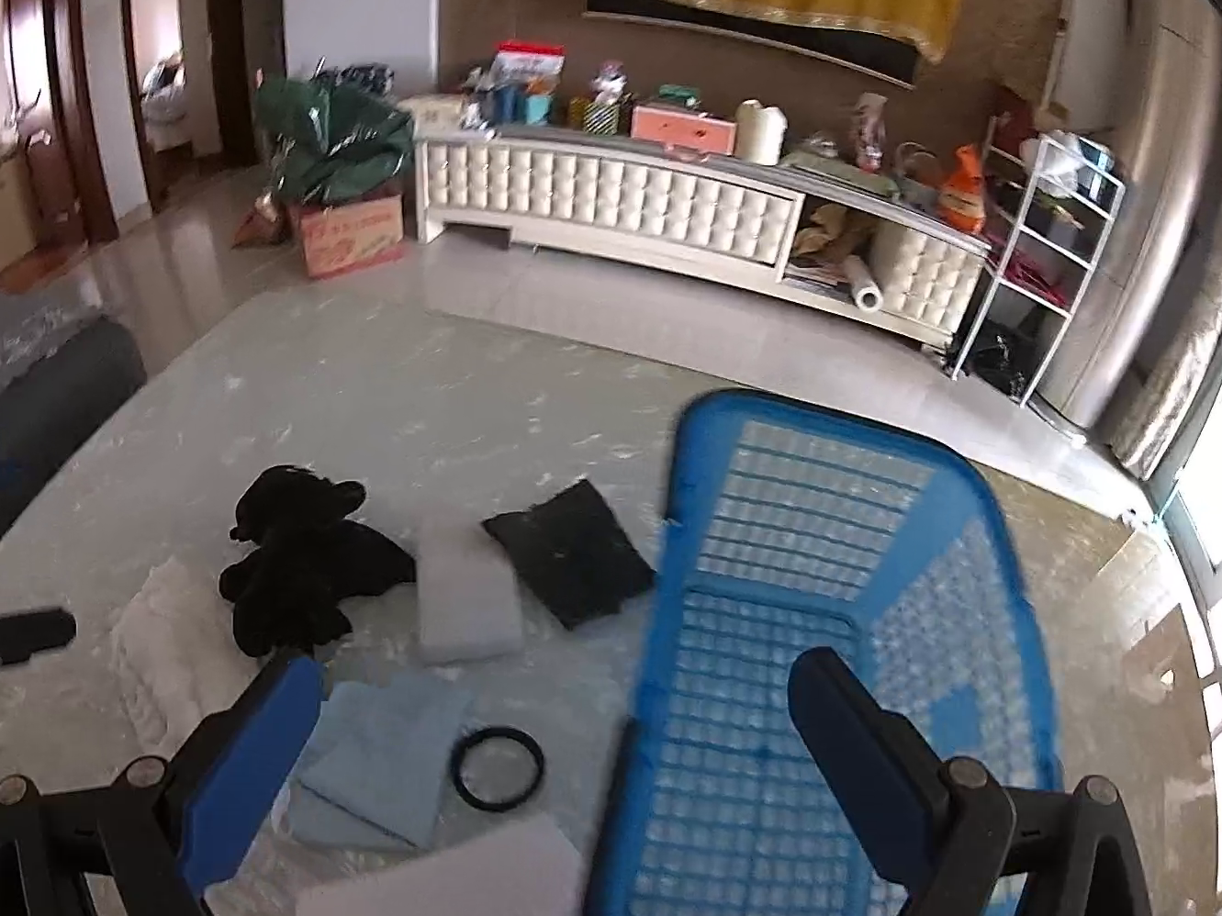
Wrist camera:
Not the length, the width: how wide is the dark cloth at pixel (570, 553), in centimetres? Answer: 6.1 cm
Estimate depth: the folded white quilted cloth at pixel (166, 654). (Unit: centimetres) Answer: 23.4 cm
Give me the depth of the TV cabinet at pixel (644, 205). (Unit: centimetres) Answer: 132.6 cm
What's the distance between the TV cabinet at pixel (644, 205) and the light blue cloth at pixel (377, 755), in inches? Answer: 56.5 in
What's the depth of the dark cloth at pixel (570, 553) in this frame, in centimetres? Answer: 29.0 cm
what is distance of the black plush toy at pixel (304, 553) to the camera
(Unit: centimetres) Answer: 23.1 cm
